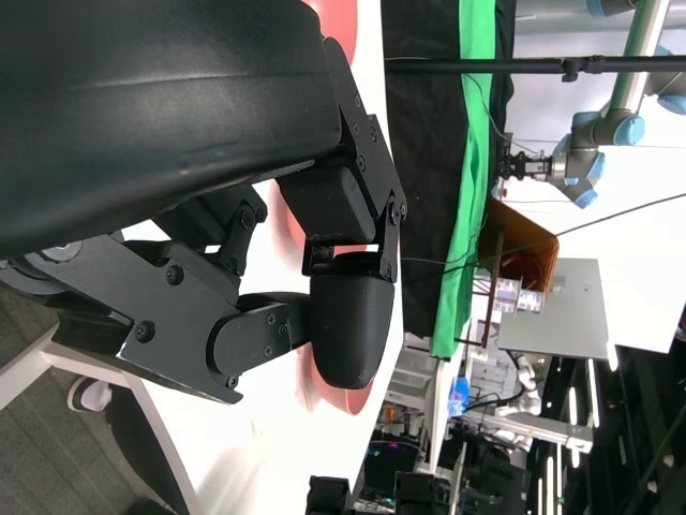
Query: Please tell me whether the point at (258, 390) or the point at (441, 296) is farther from the camera.
Result: the point at (441, 296)
Query: Please tell me whether the point at (289, 41) or the point at (651, 47) is farther from the camera.
Result: the point at (651, 47)
Query: Please tell me whether the point at (85, 418) or the point at (619, 320) is farther from the camera.
Result: the point at (619, 320)
Query: Camera-to-point at (455, 158) range, in inches?
Result: 35 in
Query: distance between the point at (651, 47) and the point at (619, 320), in inches?
Result: 64 in
Query: How far does the point at (441, 296) sit from the point at (85, 418), in inches?
Result: 33 in
Query: What is the direct line distance between the point at (258, 390) and the point at (289, 41), in inches?
Result: 14 in
